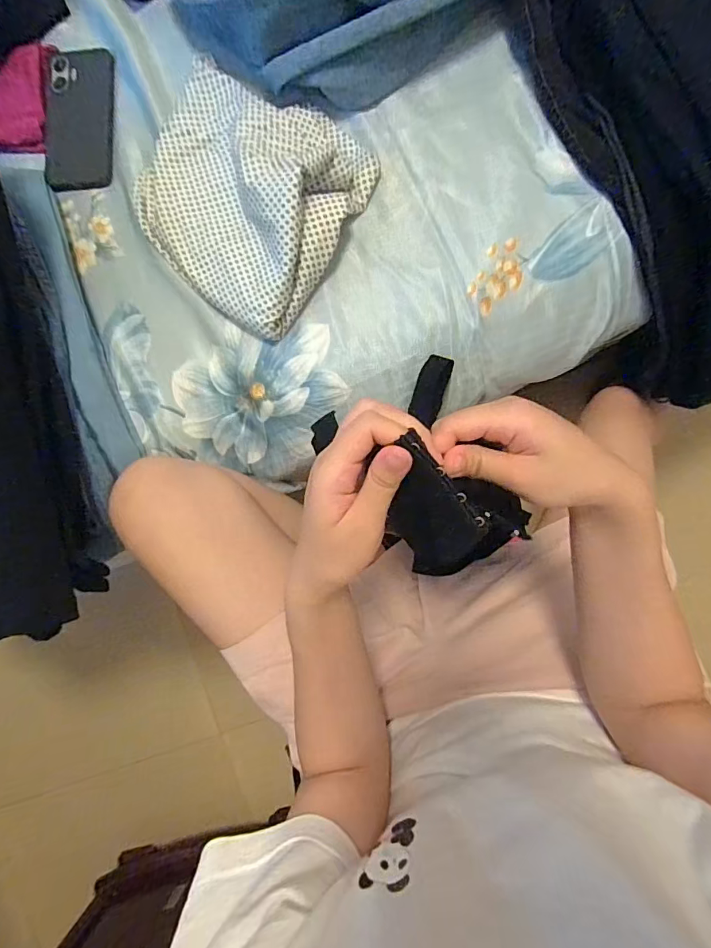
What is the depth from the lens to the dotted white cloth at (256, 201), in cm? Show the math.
Edges: (325, 114), (220, 314)
True size across the view ≈ 23.8 cm
Apparent size = √((325 - 220)² + (314 - 114)²) = 226 px
Focal length ≈ 460 px
Distance from the camera = focal length × true size / apparent size = 460 × 23.8 / 226 = 48.4 cm
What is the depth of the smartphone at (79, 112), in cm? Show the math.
Edges: (80, 50), (77, 192)
True size across the view ≈ 16.8 cm
Apparent size = √((80 - 77)² + (192 - 50)²) = 142 px
Distance from the camera = focal length × true size / apparent size = 460 × 16.8 / 142 = 54.4 cm
